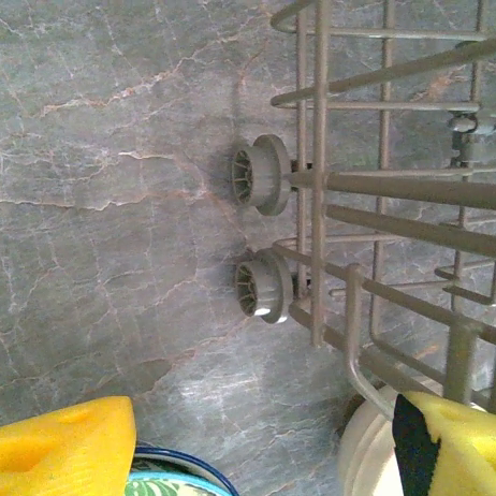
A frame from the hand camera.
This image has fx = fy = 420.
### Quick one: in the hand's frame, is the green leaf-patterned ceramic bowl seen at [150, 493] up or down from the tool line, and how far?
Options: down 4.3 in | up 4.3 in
down 4.3 in

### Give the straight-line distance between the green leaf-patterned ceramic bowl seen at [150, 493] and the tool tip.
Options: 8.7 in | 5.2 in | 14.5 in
5.2 in

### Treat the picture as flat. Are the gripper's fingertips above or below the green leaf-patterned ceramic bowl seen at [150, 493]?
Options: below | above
above

